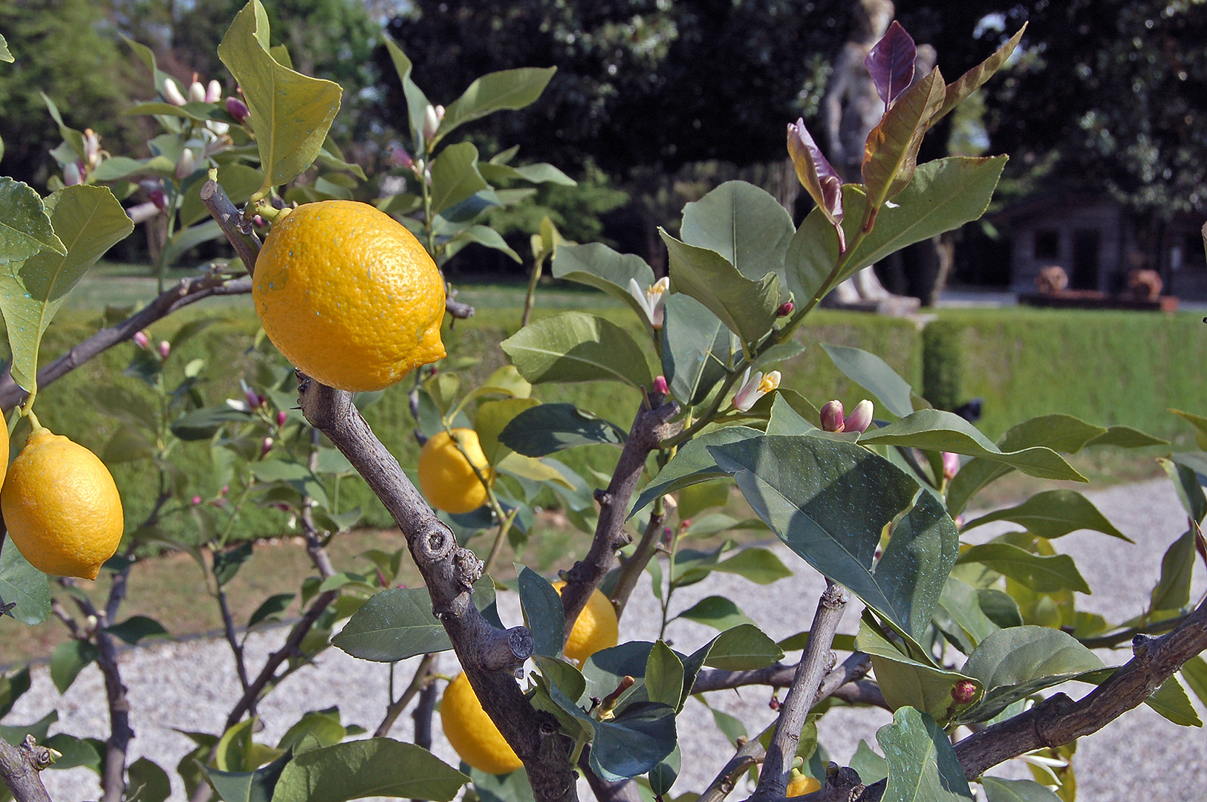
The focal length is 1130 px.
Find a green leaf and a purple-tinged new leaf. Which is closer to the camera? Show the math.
Green leaf: at (849, 520), depth ≈ 41.9 cm
Purple-tinged new leaf: at (817, 176), depth ≈ 46.9 cm
Comparison: 41.9 < 46.9
Answer: green leaf
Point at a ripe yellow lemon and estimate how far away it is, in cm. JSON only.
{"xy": [347, 295], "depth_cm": 40.6}
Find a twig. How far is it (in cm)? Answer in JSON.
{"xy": [617, 503], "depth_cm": 54.5}
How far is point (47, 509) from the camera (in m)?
0.466
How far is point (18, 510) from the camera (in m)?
0.466
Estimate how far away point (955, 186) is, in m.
0.463
